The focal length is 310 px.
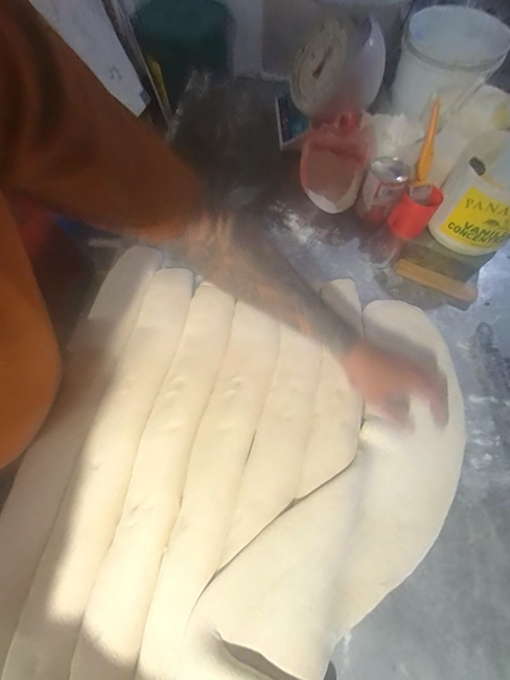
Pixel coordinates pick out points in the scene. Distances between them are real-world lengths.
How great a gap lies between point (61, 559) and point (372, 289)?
63.5 centimetres

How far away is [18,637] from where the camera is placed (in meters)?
0.351

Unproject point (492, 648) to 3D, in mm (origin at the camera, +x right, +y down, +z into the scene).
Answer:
(293, 381, 384)

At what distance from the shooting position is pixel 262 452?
45.1 cm

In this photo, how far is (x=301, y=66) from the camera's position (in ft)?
2.131

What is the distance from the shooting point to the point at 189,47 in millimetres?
1676

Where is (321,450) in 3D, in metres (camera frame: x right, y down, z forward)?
(0.095, 0.159, 0.446)

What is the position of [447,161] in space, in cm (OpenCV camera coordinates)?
(37.0, -34.2, 59.8)

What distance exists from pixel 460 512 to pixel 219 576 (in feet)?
1.135

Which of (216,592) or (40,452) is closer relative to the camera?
(216,592)

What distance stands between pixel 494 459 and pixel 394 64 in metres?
0.815

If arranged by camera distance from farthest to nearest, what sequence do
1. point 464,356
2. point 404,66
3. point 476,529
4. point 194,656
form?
point 404,66
point 464,356
point 476,529
point 194,656

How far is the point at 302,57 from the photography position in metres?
0.653

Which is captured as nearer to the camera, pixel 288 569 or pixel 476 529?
pixel 288 569

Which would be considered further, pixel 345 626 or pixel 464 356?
pixel 464 356

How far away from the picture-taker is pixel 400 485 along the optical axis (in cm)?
44.9

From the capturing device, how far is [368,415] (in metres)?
0.487

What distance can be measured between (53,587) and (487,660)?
534 mm

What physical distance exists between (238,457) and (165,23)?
222.4cm

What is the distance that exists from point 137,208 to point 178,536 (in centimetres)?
39.3

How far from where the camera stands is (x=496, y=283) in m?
0.604

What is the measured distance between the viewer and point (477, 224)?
0.559m

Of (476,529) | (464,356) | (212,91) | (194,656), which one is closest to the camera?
(194,656)
